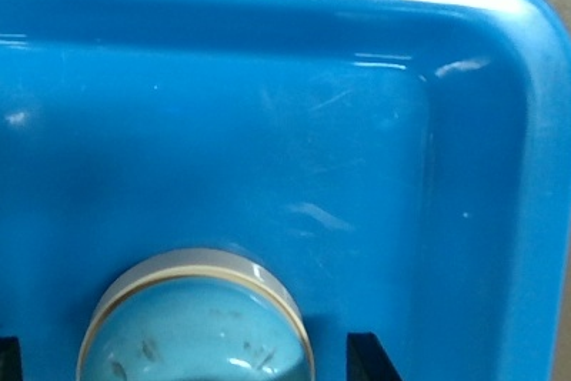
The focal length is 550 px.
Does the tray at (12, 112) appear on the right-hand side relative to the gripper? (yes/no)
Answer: no
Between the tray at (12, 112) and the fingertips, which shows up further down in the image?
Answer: the fingertips
